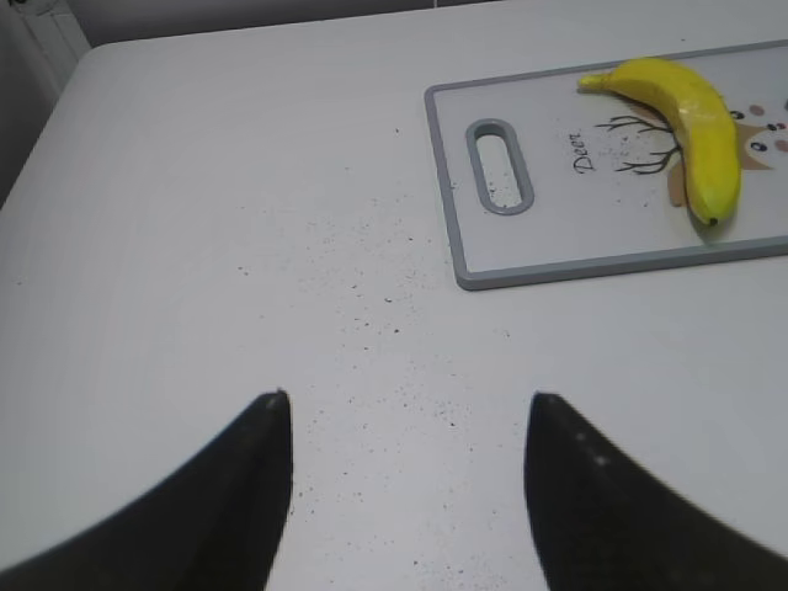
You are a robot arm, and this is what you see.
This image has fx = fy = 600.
**How far do the fingertips need to slide left or right to match up with the cutting board at x=542, y=253? Use mm. Number only. Use signs: + is right.**
+95

**Determine the axial distance between the fingertips and the cutting board at x=542, y=253. Use mm. Number only.**
294

